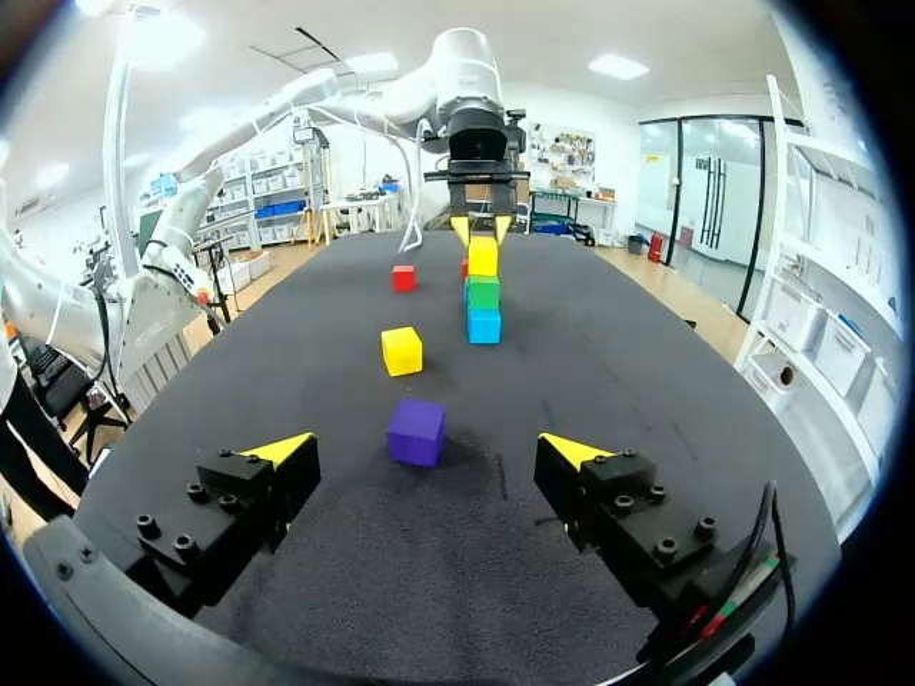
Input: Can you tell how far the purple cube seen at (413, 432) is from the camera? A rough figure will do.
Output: 17 cm
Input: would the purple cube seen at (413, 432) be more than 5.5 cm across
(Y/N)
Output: N
